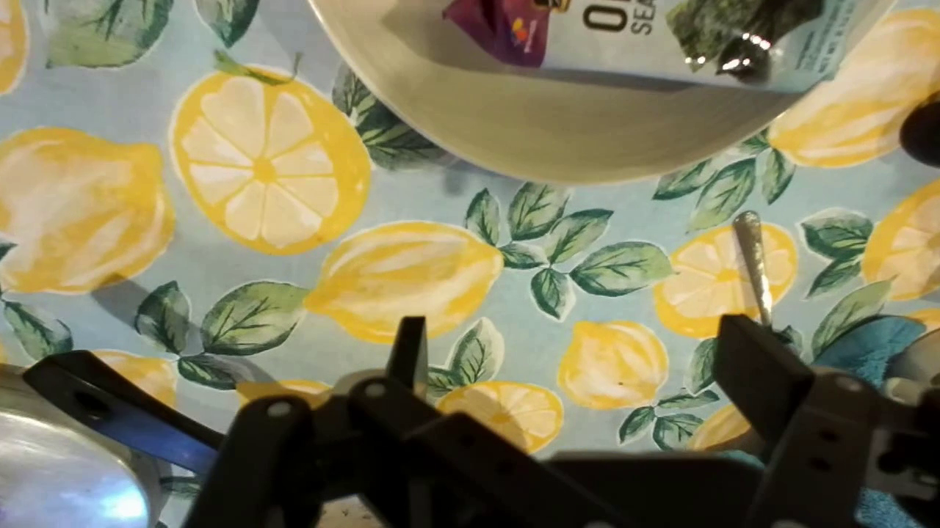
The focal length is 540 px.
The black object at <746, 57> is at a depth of 167 mm.
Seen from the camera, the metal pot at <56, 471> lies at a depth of 265 mm.
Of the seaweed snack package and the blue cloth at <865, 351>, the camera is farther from the blue cloth.
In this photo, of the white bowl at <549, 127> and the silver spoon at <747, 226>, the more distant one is the silver spoon.
